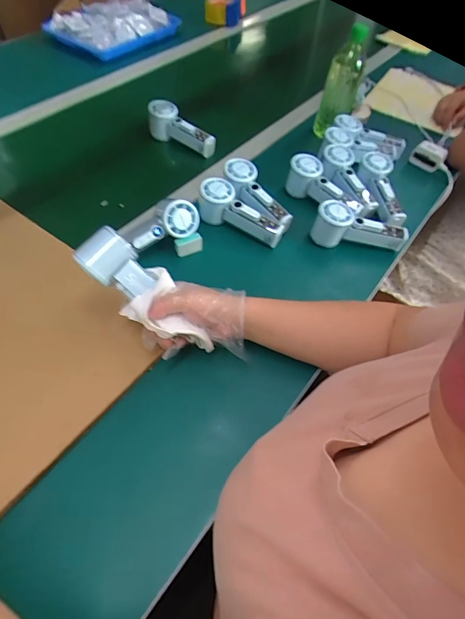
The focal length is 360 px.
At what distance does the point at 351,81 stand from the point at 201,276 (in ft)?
1.650

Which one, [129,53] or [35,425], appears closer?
[35,425]

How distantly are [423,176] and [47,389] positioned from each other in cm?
80.1

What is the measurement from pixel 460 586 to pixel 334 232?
1.677 feet

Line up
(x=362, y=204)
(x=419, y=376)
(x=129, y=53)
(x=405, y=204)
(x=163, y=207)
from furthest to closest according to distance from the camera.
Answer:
(x=129, y=53), (x=405, y=204), (x=362, y=204), (x=163, y=207), (x=419, y=376)

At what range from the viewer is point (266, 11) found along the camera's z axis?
1.335 m

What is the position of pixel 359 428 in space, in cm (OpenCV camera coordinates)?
(9.4, 8.8, 26.8)

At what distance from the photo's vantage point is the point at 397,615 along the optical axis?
134 millimetres

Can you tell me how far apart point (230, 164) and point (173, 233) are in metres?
0.167

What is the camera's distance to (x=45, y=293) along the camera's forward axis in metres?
0.482

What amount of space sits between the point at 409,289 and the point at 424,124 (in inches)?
15.94

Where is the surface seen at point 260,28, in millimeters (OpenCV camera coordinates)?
(108, -1082, 1392)

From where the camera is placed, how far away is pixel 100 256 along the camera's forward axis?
0.421m

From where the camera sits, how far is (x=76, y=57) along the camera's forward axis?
1038mm

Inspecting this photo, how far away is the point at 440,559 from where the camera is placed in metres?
0.150

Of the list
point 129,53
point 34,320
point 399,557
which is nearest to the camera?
point 399,557

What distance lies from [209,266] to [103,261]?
220mm

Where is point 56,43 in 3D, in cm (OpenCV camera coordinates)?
(-49.7, -75.5, 102.4)

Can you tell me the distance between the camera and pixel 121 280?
43.5 cm

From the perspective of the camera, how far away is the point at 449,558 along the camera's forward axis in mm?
148

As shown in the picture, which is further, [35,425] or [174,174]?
[174,174]

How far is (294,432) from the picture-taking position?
0.313m

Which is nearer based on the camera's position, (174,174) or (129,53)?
(174,174)
